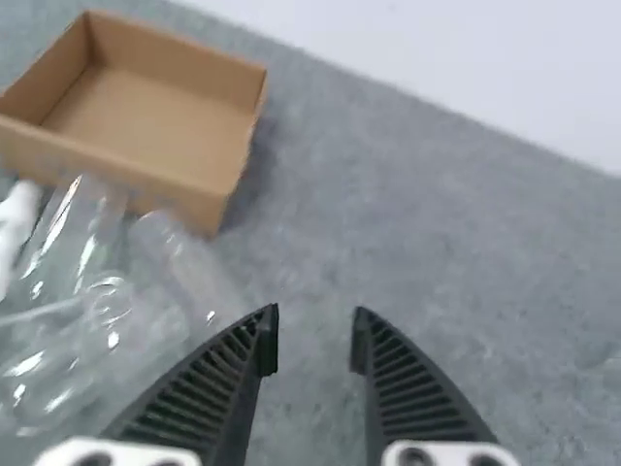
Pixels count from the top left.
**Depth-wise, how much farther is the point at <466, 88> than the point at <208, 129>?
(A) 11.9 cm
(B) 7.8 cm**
A

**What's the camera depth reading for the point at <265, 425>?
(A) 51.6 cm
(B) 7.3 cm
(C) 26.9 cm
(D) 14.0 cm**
C

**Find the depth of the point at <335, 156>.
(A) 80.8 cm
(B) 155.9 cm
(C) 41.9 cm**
C

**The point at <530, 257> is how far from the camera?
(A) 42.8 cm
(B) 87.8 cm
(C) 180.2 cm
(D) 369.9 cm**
A

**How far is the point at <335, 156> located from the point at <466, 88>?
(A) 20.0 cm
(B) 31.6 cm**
A

